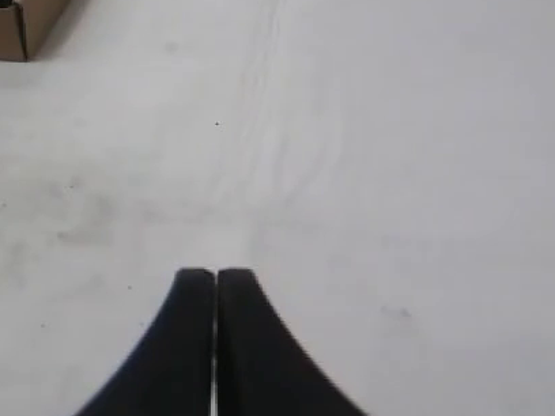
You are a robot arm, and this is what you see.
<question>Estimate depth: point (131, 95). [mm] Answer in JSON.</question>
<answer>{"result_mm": 381}</answer>
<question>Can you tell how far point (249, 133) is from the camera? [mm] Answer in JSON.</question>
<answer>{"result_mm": 362}</answer>
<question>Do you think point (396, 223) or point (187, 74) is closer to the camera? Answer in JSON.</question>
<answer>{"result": "point (396, 223)"}</answer>
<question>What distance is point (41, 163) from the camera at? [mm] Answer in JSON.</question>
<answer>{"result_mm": 336}</answer>
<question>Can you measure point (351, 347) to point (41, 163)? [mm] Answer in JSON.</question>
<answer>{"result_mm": 179}</answer>
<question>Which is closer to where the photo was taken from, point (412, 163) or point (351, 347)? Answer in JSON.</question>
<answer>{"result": "point (351, 347)"}</answer>
